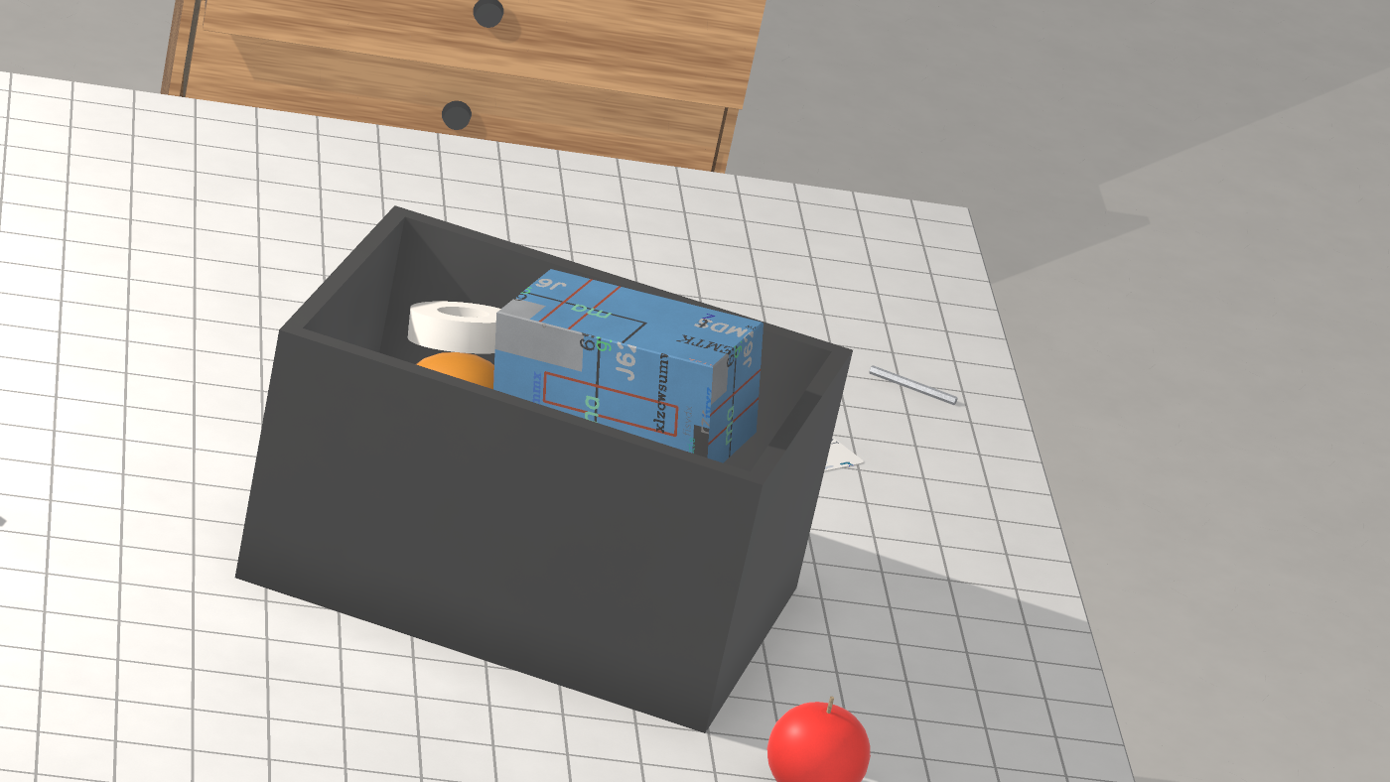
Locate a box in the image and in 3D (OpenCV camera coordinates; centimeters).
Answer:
(632, 362), at (-3.6, -1.7, 299.8)

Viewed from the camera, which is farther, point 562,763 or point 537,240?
point 537,240

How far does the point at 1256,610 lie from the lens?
4.705 metres

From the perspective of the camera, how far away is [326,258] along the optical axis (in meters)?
3.472

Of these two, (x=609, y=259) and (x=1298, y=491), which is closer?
(x=609, y=259)

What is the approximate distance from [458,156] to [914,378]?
39.2 cm

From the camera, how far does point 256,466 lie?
304.2 centimetres

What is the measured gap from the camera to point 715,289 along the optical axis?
3547 millimetres

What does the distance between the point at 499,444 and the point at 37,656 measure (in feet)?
0.962

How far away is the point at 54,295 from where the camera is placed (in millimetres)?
3349

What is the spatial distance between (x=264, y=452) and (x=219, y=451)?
0.179 meters

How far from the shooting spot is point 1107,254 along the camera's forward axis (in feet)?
17.458

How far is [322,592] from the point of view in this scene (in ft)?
10.052

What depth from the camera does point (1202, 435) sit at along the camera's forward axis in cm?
499.8

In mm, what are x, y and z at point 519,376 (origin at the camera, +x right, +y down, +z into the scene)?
(-104, -9, 3037)

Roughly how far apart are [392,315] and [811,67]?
8.009 ft

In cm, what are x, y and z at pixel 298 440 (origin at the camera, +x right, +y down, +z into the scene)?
(-23.4, 2.9, 302.6)
